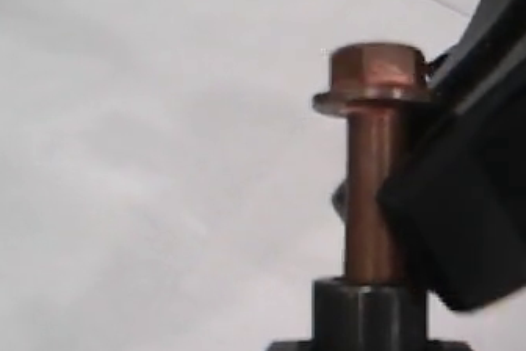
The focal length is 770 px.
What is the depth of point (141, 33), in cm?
59.1
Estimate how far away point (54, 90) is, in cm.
53.2
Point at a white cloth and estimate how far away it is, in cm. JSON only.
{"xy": [99, 165], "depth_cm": 50.0}
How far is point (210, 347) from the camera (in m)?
0.436
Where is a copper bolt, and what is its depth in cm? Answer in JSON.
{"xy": [378, 79], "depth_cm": 11.0}
